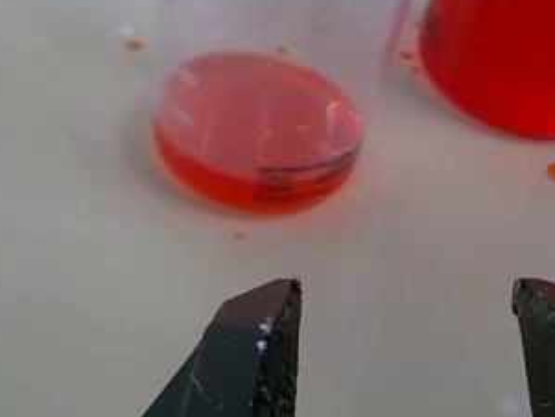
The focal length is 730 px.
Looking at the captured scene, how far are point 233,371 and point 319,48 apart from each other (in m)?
0.138

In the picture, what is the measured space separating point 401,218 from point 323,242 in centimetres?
3.0

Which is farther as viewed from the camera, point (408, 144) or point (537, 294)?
point (408, 144)

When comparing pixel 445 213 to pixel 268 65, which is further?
pixel 445 213

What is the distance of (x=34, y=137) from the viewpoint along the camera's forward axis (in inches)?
9.00

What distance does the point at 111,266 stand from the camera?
0.198 m

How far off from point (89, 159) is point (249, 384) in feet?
0.548

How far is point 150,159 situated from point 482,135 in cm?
12.4

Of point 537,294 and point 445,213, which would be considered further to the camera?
point 445,213

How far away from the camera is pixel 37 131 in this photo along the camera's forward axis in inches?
9.10

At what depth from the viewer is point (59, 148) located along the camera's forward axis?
0.228 metres

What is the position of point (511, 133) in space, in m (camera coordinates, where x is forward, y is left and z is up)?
(0.270, -0.088, 0.028)

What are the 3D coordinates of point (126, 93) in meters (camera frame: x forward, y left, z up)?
(0.252, 0.050, 0.038)

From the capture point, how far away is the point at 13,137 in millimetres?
227

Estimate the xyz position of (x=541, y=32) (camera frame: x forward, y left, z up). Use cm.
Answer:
(24.3, -8.9, 6.0)

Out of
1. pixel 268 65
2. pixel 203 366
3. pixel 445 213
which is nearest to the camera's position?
pixel 203 366

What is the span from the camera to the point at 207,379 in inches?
2.86

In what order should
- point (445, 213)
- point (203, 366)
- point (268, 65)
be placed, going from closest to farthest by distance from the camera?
point (203, 366) < point (268, 65) < point (445, 213)

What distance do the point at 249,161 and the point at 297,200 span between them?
20 mm

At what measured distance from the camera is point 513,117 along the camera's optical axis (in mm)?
264

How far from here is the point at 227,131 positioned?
20.9 cm

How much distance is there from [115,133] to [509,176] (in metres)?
0.137

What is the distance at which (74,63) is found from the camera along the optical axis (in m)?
0.257
